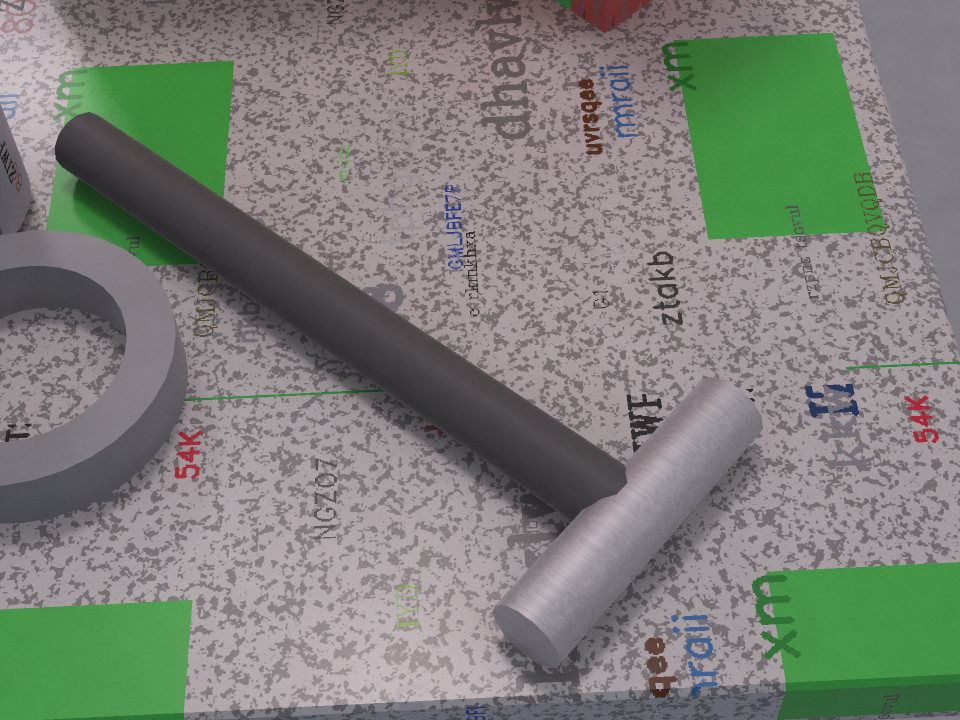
Question: Given 31cm, is pixel <533, 436> nearer the camera than that?
Answer: No.

Question: Given 120cm, is pixel <240, 223> nearer the camera than that?
Answer: Yes.

Question: Given 27cm, is the hammer at pixel <450, 396> nearer the camera than that?
Answer: No.

Question: Given 40cm, is pixel <135, 456> nearer the camera than that?
Answer: No.

Question: Given 93cm, is pixel <319, 550> nearer the camera than that?
Answer: Yes.

Question: Given 20cm, is pixel <142, 209> nearer the camera than that?
Answer: No.

Question: Is pixel <261, 711> nearer the camera than pixel <12, 24>, or is it the reverse? Answer in a sentence.
Answer: When pixel <261, 711> and pixel <12, 24> are compared by distance to the camera, the closer is pixel <261, 711>.

